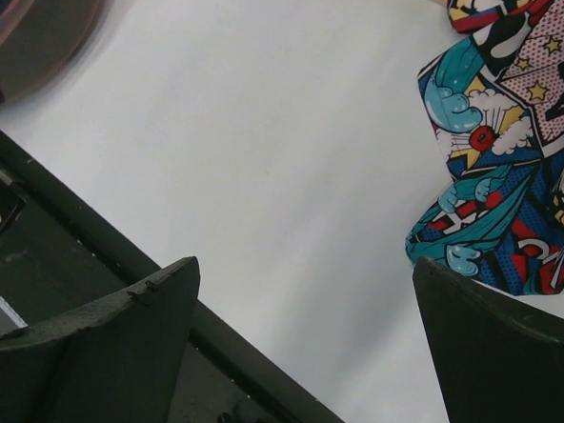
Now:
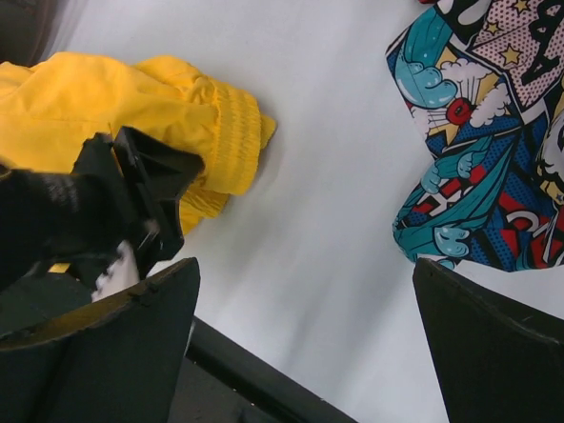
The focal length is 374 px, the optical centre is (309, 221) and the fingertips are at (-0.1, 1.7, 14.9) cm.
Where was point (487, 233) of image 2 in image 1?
[497, 256]
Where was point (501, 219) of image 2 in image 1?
[513, 244]
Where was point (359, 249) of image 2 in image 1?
[371, 258]
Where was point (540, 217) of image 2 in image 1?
[551, 246]
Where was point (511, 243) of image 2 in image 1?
[520, 268]
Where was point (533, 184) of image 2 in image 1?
[548, 213]
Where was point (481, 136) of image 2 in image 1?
[501, 164]
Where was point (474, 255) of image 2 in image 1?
[483, 276]
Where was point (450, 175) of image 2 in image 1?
[467, 197]
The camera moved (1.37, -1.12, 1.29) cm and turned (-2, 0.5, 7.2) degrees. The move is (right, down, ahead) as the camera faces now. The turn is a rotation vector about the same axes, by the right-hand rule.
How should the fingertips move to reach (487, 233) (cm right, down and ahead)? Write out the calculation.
Match in image 1: (497, 256)
Lens distortion: small
Corrected for the turn = (497, 256) rotated by (2, -0.5, -7.2) degrees = (495, 219)
Disparity in y = 219 − 233 = -14 px
Pixels from centre = 219 − 221 = -2 px
Depth = (focal length × move down − pixels from centre × move ahead) ÷ disparity = (374 × (-1.12) − (-2) × 1.29) ÷ (-14) = (-418.88 − (-2.58)) ÷ (-14) = -416.3 ÷ (-14) = 29.7 cm
Right of the camera ≈ 14.3 cm
Down from the camera ≈ 1.0 cm
Offset = (right, down, depth) − fingertips = (14.3, 1.0, 29.7) − (-0.1, 1.7, 14.9) = (14.4, -0.7, 14.8) cm
Would the fingertips close on that exact spot? no
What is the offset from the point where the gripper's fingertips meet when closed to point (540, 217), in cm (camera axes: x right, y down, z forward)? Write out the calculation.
Match in image 1: (551, 246)
Lens distortion: small
Corrected for the turn = (551, 246) rotated by (2, -0.5, -7.2) degrees = (547, 203)
Disparity in y = 203 − 217 = -14 px
Pixels from centre = 203 − 221 = -18 px
Depth = (focal length × move down − pixels from centre × move ahead) ÷ disparity = (374 × (-1.12) − (-18) × 1.29) ÷ (-14) = (-418.88 − (-23.22)) ÷ (-14) = -395.66 ÷ (-14) = 28.3 cm
Right of the camera ≈ 17.7 cm
Down from the camera ≈ -0.3 cm
Offset = (right, down, depth) − fingertips = (17.7, -0.3, 28.3) − (-0.1, 1.7, 14.9) = (17.8, -2.0, 13.4) cm
Would the fingertips close on that exact spot? no
